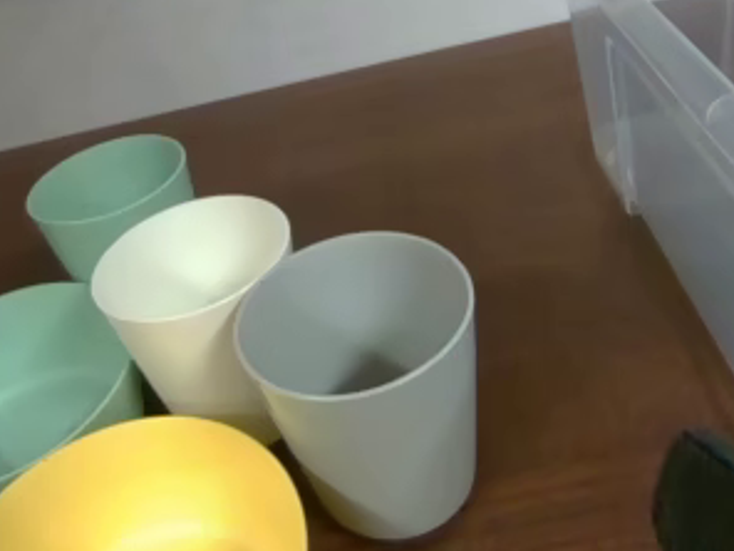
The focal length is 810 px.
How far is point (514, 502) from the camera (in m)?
0.272
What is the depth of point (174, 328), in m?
0.271
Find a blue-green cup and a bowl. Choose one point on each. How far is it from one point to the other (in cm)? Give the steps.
Blue-green cup: at (122, 179), depth ≈ 41.0 cm
Bowl: at (140, 539), depth ≈ 29.1 cm
Gap across the image ≈ 13.6 cm
Depth gap = 41.0 - 29.1 = 11.9 cm
Total distance = √(gap across the image² + depth gap²) = √(13.6² + 11.9²) = 18.1 cm
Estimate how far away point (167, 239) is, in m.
0.329
